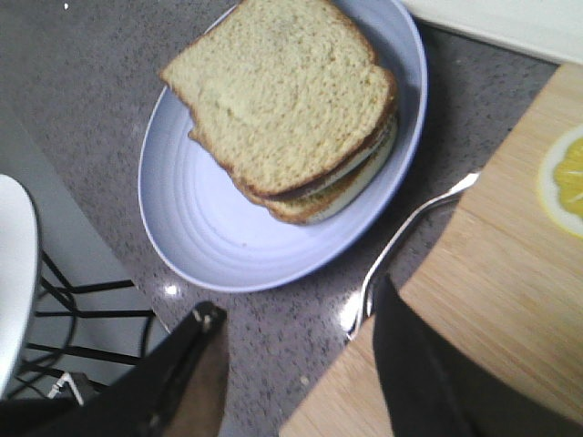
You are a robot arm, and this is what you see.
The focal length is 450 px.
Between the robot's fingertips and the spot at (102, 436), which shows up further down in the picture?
The spot at (102, 436)

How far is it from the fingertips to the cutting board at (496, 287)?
Around 12.5 cm

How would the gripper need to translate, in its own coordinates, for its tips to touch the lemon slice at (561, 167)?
11.6 cm to the right, 1.8 cm up, 9.5 cm forward

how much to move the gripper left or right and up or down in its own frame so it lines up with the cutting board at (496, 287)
9.0 cm to the right, 3.4 cm down

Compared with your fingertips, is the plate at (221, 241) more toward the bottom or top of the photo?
Top

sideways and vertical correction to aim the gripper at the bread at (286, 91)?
0.5 cm to the left, 4.4 cm up

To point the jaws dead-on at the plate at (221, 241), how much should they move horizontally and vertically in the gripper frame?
5.3 cm to the left, 6.5 cm down

